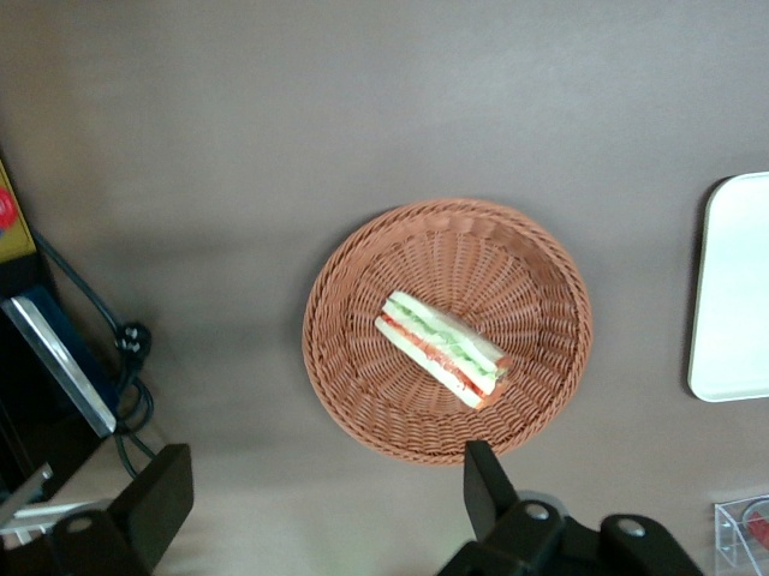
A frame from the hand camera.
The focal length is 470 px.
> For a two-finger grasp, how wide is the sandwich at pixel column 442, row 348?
Best guess: 5.8 cm.
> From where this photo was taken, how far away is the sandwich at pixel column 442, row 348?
I'd estimate 43.8 cm.
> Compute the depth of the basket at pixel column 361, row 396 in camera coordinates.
That's 52.7 cm.
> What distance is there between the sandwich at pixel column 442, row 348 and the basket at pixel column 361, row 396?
13.7 cm or so.
